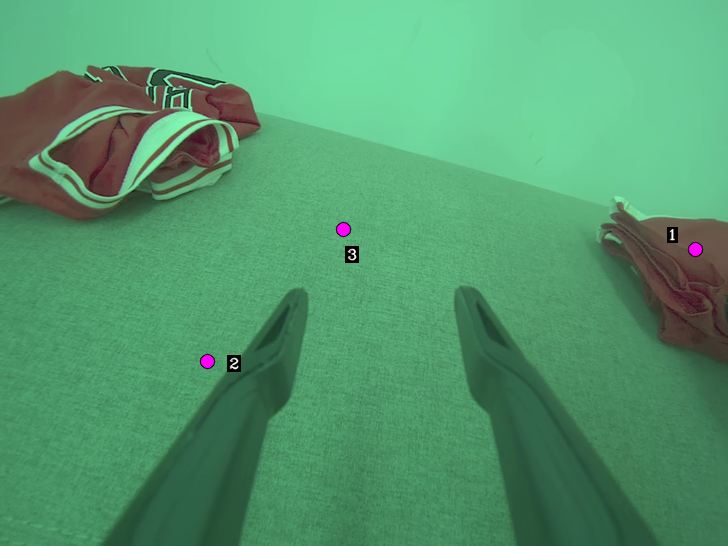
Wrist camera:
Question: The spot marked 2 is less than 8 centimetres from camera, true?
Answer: no

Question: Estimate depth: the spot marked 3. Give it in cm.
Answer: 28.4

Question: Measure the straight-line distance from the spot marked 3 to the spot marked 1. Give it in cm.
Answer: 28.5

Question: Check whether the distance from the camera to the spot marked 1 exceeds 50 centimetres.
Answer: no

